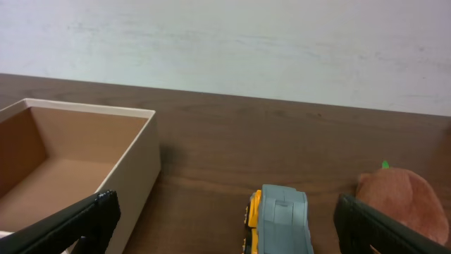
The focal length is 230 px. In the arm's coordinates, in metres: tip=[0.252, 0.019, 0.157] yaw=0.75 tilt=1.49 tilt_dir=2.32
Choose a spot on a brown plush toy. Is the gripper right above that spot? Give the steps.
Brown plush toy: pixel (396, 202)
Where the gripper would land: below the picture
Gap right in the picture: about 0.174 m
Gap up in the picture: about 0.095 m
Picture right, in the arm's axes = (cos(yaw), sin(yaw)) = (cos(0.75), sin(0.75)) = (0.732, 0.682)
Picture up, in the arm's axes = (-sin(yaw), cos(yaw)) = (-0.682, 0.732)
Move = gap right * picture right + gap up * picture up = 0.174 * (0.732, 0.682) + 0.095 * (-0.682, 0.732) = (0.063, 0.188) m
New position = tip + move = (0.252, 0.019) + (0.063, 0.188) = (0.315, 0.207) m
Length of the move = sqrt(0.063^2 + 0.188^2) = 0.198 m
Lined up (within 0.02 m)? 0.198 >= 0.02, so no
